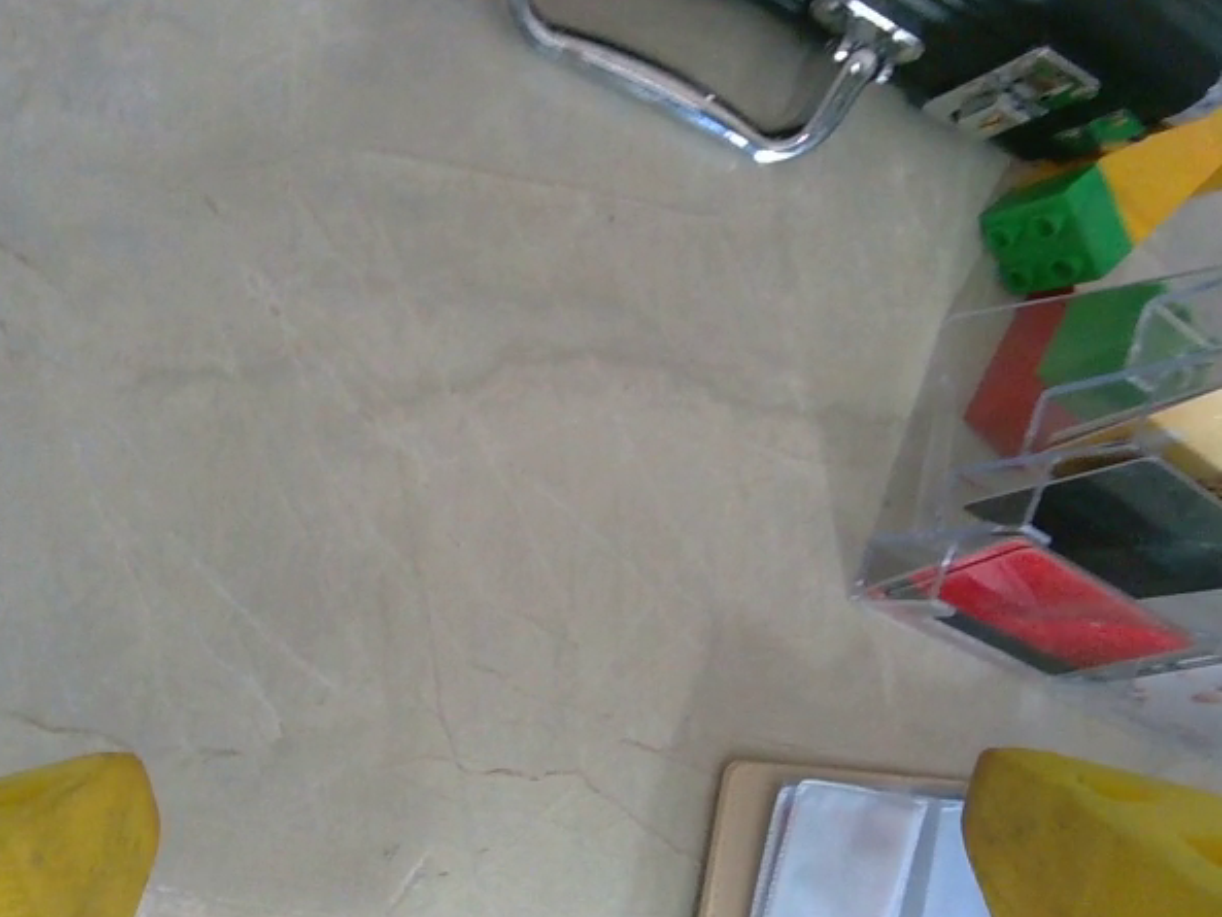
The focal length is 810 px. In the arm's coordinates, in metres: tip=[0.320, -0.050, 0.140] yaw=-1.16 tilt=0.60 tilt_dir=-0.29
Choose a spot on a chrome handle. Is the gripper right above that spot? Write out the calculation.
Chrome handle: at (872, 46)
Where the gripper would land: (358, 629)
Offset right in the image ≈ 0.132 m
Offset up in the image ≈ 0.154 m
Image right, in the arm's axes = (cos(yaw), sin(yaw)) = (cos(-1.16), sin(-1.16)) = (0.399, -0.917)
Image up, in the arm's axes = (-sin(yaw), cos(yaw)) = (0.917, 0.399)
Move = offset right × image right + offset up × image up = 0.132 × (0.399, -0.917) + 0.154 × (0.917, 0.399) = (0.194, -0.060) m
New position = tip + move = (0.320, -0.050) + (0.194, -0.060) = (0.514, -0.110) m
Distance to move = √(0.194² + (-0.060)²) = 0.203 m
Lined up (within 0.02 m)? 0.203 ≥ 0.02, so no
